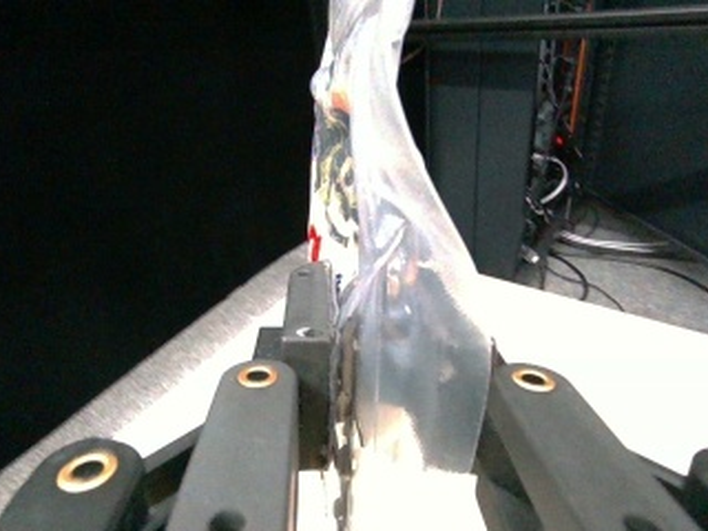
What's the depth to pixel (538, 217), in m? about 1.464 meters
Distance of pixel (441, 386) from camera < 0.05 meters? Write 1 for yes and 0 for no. 0
